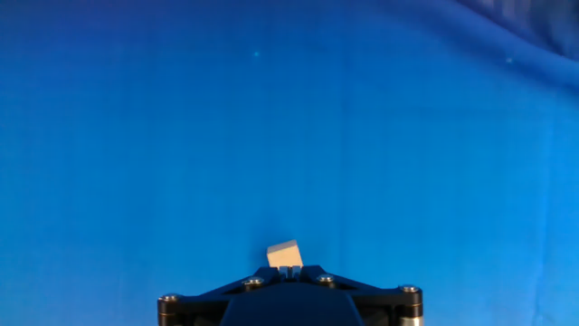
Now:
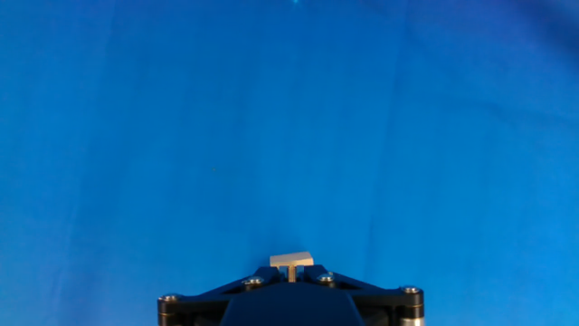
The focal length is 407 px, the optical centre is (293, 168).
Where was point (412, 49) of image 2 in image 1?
[350, 76]
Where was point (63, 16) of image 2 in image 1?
[88, 101]
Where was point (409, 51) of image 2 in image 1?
[348, 78]
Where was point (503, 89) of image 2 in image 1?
[423, 93]
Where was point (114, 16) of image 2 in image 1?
[125, 94]
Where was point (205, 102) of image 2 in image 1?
[204, 145]
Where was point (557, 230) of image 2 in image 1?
[478, 191]
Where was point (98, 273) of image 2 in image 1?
[154, 279]
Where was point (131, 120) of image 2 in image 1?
[154, 168]
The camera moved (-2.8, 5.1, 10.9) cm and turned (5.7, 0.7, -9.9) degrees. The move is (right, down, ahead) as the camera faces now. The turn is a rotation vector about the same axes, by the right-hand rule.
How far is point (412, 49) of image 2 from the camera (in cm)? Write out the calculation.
Match in image 1: (350, 76)
Lens distortion: small
Without the rotation = (350, 76) rotated by (-5.7, -0.7, 9.9) degrees = (355, 128)
Shift in y = 128 - 49 = 79 px
Pixels from centre = 128 - 168 = -40 px
Depth = (focal length × move down - pixels from centre × move ahead) / shift = (407 × 5.1 - (-40) × 10.9) / 79 = (2075.7 - (-436)) / 79 = 2511.7 / 79 = 31.8 cm
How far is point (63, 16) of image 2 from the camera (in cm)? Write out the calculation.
Match in image 1: (88, 101)
Lens distortion: small
Without the rotation = (88, 101) rotated by (-5.7, -0.7, 9.9) degrees = (96, 107)
Shift in y = 107 - 16 = 91 px
Pixels from centre = 107 - 168 = -61 px
Depth = (focal length × move down - pixels from centre × move ahead) / shift = (407 × 5.1 - (-61) × 10.9) / 91 = (2075.7 - (-664.9)) / 91 = 2740.6 / 91 = 30.1 cm
